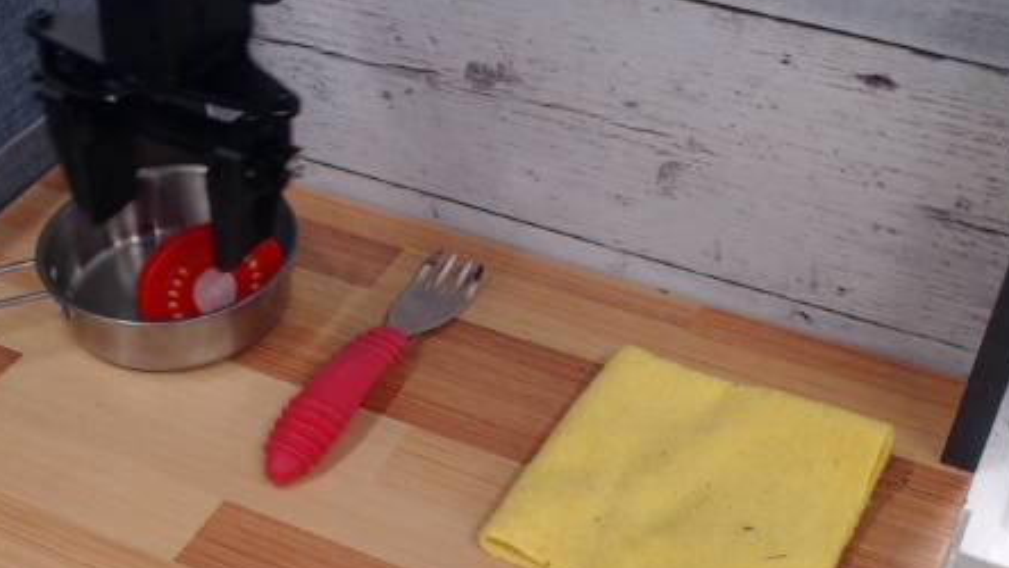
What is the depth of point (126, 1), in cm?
41.7
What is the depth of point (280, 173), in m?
0.442
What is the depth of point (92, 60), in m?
0.441
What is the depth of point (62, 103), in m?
0.454
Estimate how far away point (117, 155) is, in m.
0.486
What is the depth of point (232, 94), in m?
0.432
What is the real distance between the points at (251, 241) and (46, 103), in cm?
8.0
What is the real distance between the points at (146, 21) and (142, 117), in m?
0.042
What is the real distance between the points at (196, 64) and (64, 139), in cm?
6.0
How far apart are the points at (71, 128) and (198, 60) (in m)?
0.054
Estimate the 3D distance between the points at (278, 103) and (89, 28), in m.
0.076
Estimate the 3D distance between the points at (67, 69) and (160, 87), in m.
0.044
